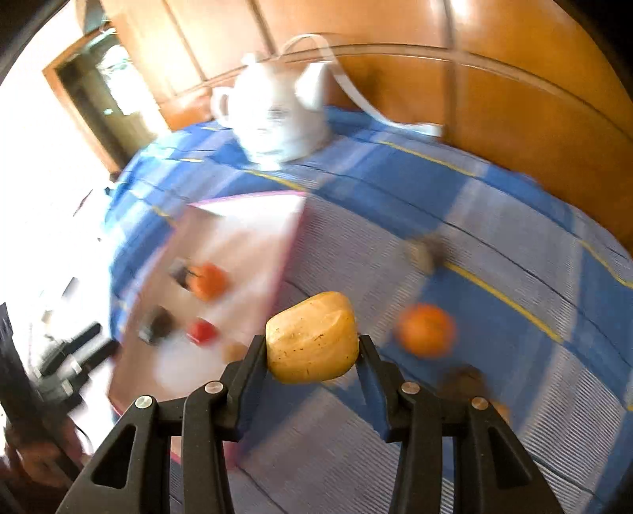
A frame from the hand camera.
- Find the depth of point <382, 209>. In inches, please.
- 10.5 in
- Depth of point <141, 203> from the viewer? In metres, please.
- 0.510 m
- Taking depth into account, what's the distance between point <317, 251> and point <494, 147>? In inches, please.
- 13.0 in
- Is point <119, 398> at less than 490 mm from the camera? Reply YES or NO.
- YES
